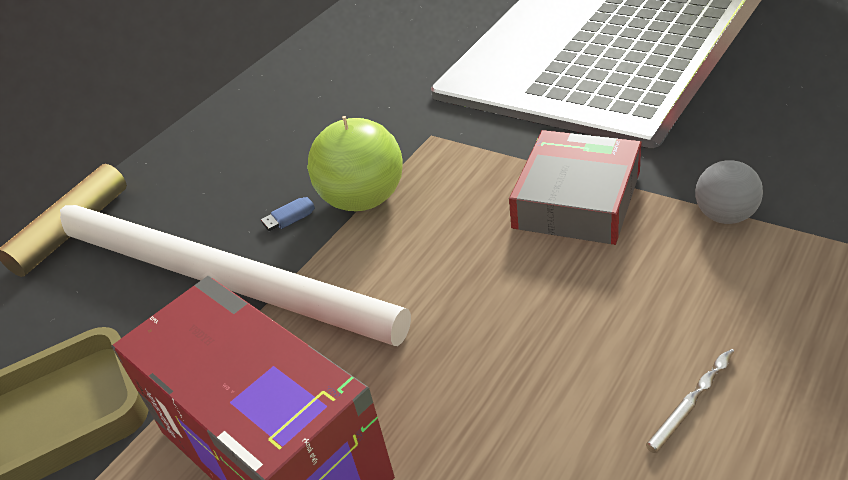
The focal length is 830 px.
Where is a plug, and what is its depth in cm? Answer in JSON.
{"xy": [288, 214], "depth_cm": 63.0}
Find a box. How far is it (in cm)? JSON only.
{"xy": [576, 186], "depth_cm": 57.3}
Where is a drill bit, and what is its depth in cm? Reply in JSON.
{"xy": [687, 404], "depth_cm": 45.7}
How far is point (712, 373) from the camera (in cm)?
47.1
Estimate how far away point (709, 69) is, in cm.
57.3
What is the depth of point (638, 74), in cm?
70.2
